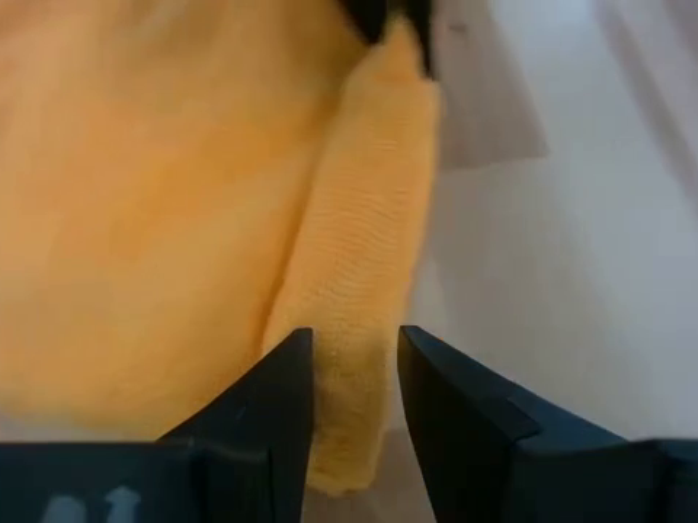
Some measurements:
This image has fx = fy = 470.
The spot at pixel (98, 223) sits 13.6 centimeters from the camera.
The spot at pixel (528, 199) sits 14.8 centimeters from the camera.
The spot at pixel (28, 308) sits 12.5 centimeters from the camera.
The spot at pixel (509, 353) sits 12.8 centimeters from the camera.
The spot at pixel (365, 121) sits 13.5 centimeters from the camera.
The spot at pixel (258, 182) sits 14.0 centimeters from the camera.
